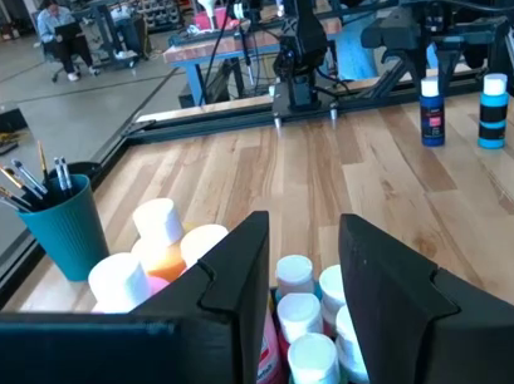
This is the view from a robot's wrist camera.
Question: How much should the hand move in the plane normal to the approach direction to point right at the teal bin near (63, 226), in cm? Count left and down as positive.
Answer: 23.0, 15.1

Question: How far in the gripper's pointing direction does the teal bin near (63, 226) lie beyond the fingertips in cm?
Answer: 28.8

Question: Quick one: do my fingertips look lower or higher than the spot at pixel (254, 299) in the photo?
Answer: higher

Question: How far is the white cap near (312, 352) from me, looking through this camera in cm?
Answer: 21.9

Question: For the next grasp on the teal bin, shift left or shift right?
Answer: left

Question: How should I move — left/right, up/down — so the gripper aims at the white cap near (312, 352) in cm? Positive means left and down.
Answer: -1.3, 11.3

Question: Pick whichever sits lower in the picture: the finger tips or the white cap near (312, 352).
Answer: the white cap near (312, 352)

